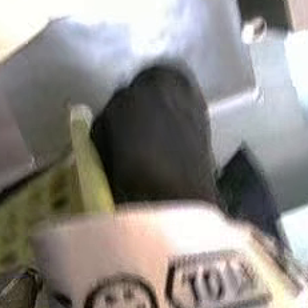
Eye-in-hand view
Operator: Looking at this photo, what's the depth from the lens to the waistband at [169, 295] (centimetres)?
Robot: about 11.5 cm
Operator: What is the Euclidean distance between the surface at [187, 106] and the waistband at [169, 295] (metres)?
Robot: about 0.092 m
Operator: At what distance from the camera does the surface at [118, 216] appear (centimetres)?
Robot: about 12.4 cm
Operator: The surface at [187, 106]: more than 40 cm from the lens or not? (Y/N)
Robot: N
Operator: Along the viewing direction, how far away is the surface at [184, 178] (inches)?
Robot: about 6.7 in
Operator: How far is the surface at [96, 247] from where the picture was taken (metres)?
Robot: about 0.117 m
